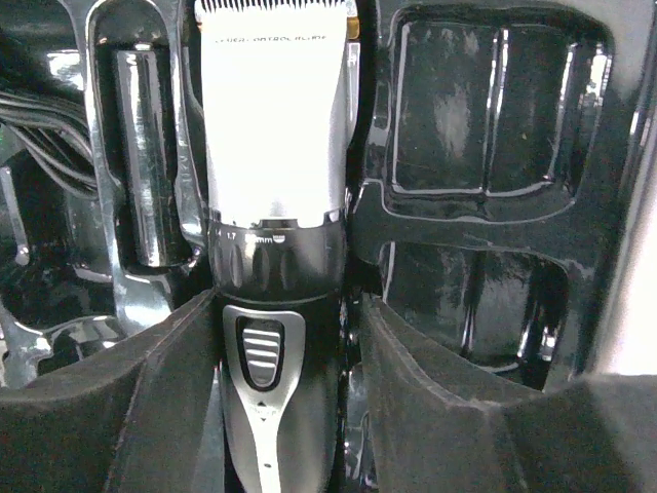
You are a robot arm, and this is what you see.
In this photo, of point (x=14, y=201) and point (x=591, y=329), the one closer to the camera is point (x=591, y=329).
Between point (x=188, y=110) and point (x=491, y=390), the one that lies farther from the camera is point (x=188, y=110).
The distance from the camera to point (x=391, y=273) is 0.136 m.
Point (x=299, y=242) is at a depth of 0.116 m.
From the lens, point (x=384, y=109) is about 0.119 m away.
